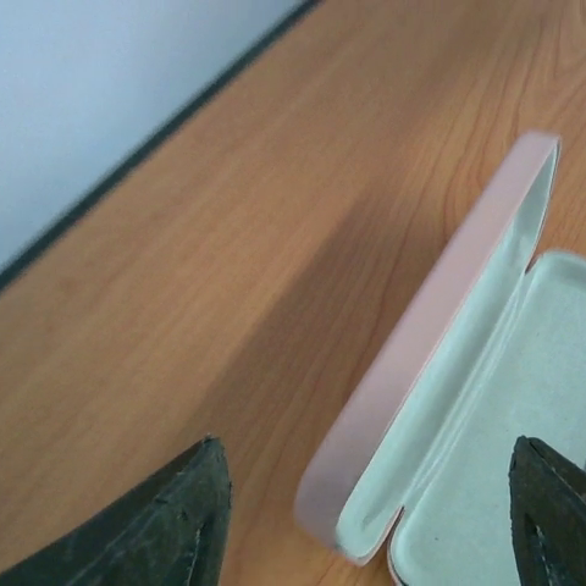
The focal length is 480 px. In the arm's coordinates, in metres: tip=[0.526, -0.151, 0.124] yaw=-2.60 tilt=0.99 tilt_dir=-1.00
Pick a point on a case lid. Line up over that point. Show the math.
Case lid: at (342, 458)
Where the gripper would land: (381, 524)
Gap right in the picture ≈ -0.008 m
Gap up in the picture ≈ 0.008 m
Picture right, in the arm's axes = (cos(yaw), sin(yaw)) = (cos(-2.60), sin(-2.60)) = (-0.857, -0.516)
Picture up, in the arm's axes = (-sin(yaw), cos(yaw)) = (0.516, -0.857)
Move = gap right × picture right + gap up × picture up = -0.008 × (-0.857, -0.516) + 0.008 × (0.516, -0.857) = (0.011, -0.003) m
Target = tip + move = (0.526, -0.151) + (0.011, -0.003) = (0.537, -0.154) m
Distance to move = √(0.011² + (-0.003)²) = 0.011 m
Lined up before moving (within 0.02 m)? 0.011 < 0.02, so yes
